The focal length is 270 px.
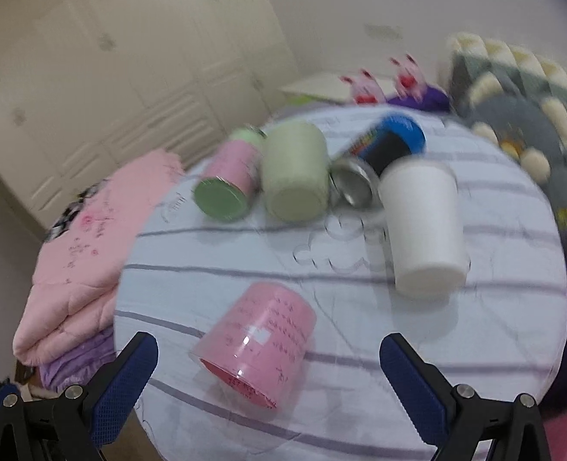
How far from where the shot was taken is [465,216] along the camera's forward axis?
212mm

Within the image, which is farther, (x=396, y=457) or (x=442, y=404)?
(x=396, y=457)

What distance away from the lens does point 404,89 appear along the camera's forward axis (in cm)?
73.7

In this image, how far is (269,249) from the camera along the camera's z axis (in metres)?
0.264

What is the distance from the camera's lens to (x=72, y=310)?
2.086 feet

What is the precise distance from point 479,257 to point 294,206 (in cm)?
17.8

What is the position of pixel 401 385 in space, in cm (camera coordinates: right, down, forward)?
(4.7, 5.8, 8.2)

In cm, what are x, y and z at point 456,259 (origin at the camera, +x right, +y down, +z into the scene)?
(11.0, 1.5, 14.2)

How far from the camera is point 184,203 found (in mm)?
381

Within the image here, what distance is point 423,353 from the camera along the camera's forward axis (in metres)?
0.147

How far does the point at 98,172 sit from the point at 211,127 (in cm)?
90.0

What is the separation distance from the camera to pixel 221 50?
156.3cm

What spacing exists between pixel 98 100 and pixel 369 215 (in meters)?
1.908

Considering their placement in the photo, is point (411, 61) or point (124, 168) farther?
point (124, 168)

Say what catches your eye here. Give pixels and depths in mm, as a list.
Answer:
- striped round table [488, 323]: 141 mm

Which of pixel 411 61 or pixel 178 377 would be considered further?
pixel 411 61

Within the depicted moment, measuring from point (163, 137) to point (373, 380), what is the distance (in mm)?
1957

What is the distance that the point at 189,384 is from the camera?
7.05 inches
